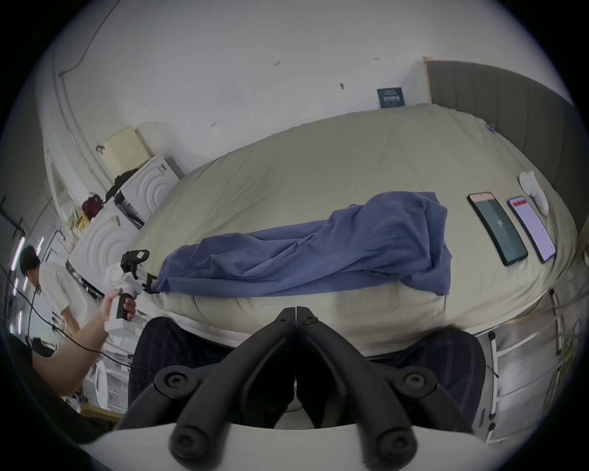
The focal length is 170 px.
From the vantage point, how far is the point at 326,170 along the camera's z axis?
451mm

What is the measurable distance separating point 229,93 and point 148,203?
3.406ft

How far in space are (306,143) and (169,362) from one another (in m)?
0.872

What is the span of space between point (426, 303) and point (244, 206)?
1.541 ft

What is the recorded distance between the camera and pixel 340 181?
395 millimetres

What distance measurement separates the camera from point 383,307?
19.2 centimetres

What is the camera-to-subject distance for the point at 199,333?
0.338m

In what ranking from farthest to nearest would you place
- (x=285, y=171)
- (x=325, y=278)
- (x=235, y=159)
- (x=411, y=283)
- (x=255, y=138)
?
(x=255, y=138), (x=235, y=159), (x=285, y=171), (x=325, y=278), (x=411, y=283)

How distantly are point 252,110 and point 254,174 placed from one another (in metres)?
0.775

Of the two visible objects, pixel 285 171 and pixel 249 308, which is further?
pixel 285 171

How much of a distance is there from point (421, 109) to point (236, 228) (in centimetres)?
105.8

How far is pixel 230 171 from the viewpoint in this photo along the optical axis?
0.770 m

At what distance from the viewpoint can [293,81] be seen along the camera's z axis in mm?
826

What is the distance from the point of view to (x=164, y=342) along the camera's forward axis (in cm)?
30.5

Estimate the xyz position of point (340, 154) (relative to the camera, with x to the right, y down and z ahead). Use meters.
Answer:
(0.140, -0.251, 0.489)

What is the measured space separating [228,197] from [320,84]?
0.947 meters

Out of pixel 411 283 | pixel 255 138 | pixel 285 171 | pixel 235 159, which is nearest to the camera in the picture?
pixel 411 283

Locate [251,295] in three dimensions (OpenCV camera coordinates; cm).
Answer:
(-7.1, 9.7, 26.7)

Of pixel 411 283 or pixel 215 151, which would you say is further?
pixel 215 151

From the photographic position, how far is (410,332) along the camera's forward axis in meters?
0.168

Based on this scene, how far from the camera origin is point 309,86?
33.11 inches

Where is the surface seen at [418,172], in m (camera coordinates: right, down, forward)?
(0.283, -0.144, 0.317)
